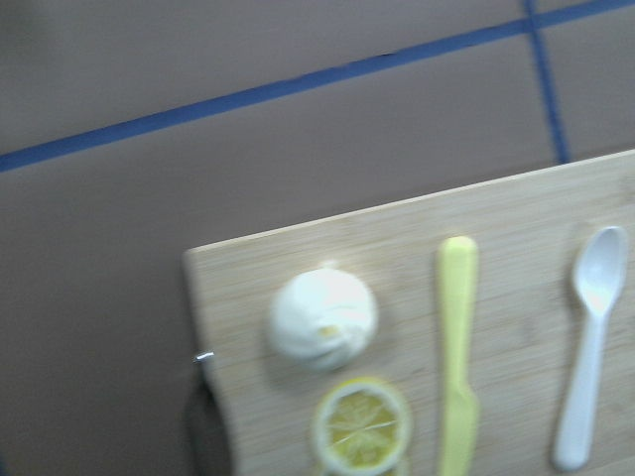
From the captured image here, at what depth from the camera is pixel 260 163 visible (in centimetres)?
28.6

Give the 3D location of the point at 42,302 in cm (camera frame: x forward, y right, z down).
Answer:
(27.4, -16.4, 3.7)

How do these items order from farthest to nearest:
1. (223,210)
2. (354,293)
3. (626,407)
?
1. (626,407)
2. (223,210)
3. (354,293)

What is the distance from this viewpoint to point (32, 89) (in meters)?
0.270

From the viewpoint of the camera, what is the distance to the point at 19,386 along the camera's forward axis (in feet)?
0.900

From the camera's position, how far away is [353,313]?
0.250 metres

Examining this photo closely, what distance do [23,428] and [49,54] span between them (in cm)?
22.4

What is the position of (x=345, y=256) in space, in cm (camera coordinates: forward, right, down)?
(27.6, 1.7, 0.9)

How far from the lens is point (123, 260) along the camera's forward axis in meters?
0.279

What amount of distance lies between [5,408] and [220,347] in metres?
0.135

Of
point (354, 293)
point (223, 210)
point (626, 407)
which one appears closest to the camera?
point (354, 293)

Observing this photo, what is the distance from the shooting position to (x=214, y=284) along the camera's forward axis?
271 mm

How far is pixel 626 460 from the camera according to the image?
31.0cm

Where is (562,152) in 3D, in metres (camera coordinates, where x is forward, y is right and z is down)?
(0.318, 0.168, -0.061)

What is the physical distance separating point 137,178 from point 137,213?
0.021 meters

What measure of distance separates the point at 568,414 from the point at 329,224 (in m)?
0.202

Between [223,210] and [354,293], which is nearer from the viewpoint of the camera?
[354,293]

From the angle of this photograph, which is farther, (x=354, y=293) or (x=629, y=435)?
(x=629, y=435)

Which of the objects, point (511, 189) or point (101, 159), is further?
point (511, 189)

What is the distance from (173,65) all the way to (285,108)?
0.072 metres

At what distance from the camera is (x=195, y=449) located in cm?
28.7

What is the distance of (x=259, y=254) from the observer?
0.272 meters

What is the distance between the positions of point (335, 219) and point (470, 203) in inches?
3.56
